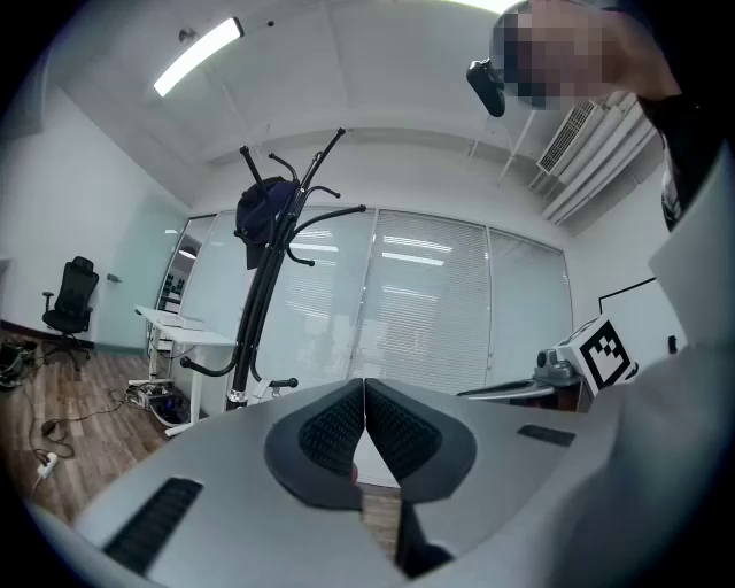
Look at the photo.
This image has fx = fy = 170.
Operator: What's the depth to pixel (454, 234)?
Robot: roughly 1.41 meters
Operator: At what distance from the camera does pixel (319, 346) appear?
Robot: roughly 1.31 meters
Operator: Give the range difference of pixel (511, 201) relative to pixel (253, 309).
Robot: roughly 1.07 meters
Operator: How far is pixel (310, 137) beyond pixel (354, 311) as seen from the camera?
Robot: roughly 0.44 meters
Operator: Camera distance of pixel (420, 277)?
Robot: roughly 1.35 meters
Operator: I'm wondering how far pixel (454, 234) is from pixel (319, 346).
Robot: roughly 1.49 meters
